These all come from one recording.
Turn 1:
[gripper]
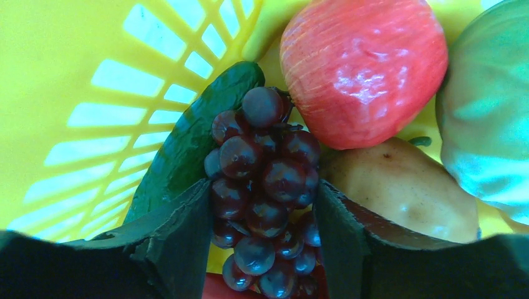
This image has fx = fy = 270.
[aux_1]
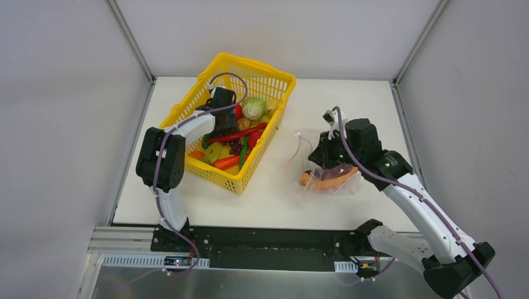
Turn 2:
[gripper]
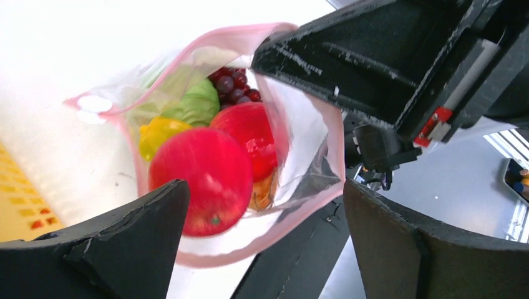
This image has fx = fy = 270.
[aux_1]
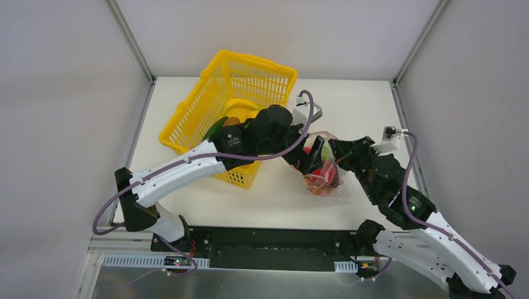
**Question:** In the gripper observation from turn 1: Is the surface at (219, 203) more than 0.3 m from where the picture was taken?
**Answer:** No.

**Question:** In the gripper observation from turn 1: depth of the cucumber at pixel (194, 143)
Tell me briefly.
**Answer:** Roughly 0.149 m from the viewpoint.

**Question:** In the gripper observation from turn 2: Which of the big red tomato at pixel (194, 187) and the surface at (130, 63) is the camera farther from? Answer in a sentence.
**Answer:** That's the surface at (130, 63).

